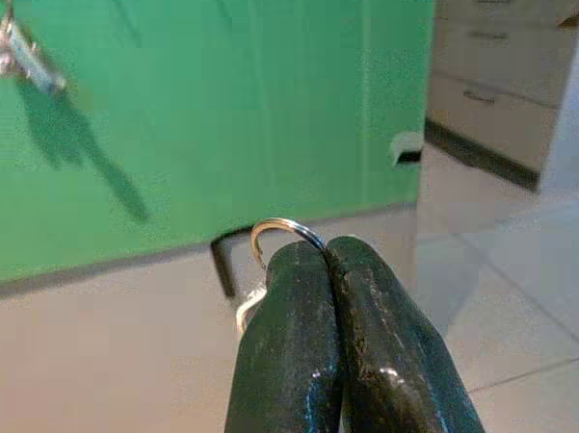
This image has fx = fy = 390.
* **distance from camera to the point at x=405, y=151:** 48.3 cm.
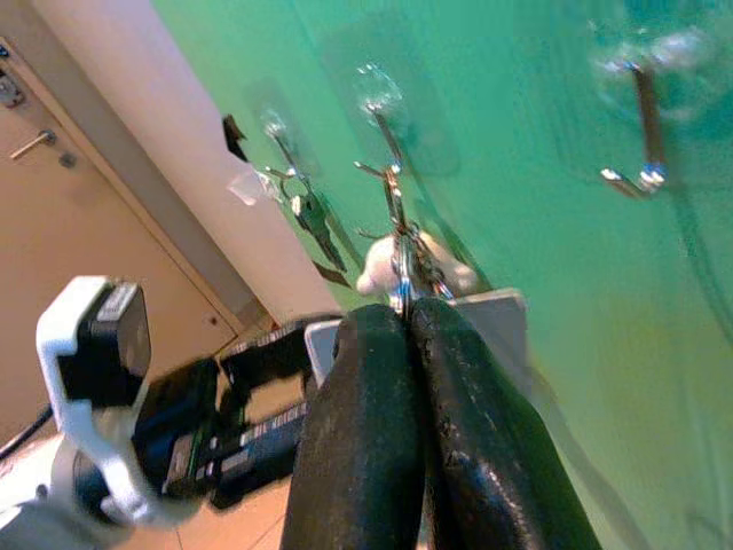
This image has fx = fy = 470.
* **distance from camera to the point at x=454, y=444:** 6.0 cm.
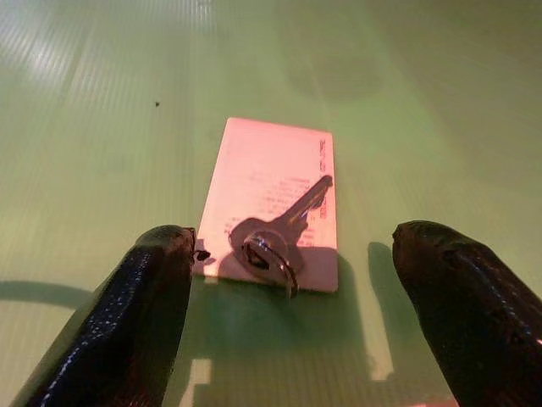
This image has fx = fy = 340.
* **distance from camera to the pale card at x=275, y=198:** 13.1 cm.
